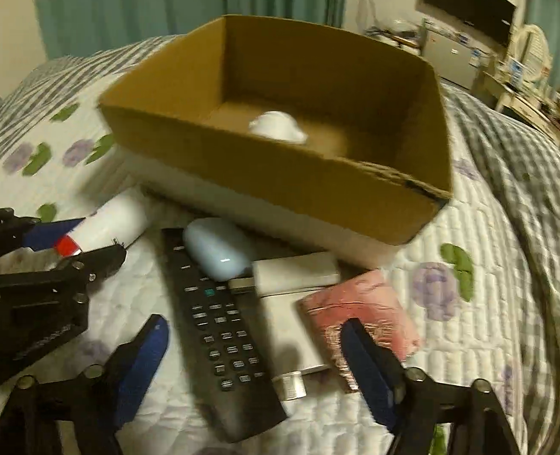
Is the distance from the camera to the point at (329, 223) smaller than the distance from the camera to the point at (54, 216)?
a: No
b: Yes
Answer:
b
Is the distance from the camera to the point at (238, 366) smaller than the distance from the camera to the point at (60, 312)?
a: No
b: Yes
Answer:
a
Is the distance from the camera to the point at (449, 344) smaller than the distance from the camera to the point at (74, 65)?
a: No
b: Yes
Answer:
b
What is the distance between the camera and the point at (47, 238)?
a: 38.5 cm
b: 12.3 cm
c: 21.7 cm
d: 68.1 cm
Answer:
b
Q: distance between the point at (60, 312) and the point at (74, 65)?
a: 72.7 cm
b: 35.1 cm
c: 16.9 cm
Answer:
a
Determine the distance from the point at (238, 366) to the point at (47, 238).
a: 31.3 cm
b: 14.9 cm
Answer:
b
